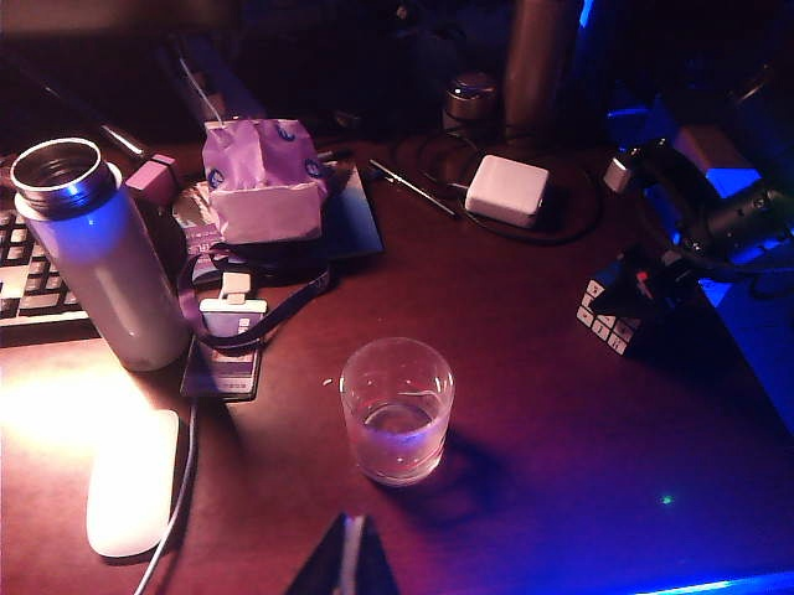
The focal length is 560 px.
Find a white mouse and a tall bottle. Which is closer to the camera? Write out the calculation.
White mouse: at (130, 486), depth ≈ 41.7 cm
Tall bottle: at (72, 201), depth ≈ 35.6 cm
Depths: 35.6 < 41.7
Answer: tall bottle
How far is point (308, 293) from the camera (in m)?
0.550
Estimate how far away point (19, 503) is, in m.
0.419
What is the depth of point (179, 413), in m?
0.470
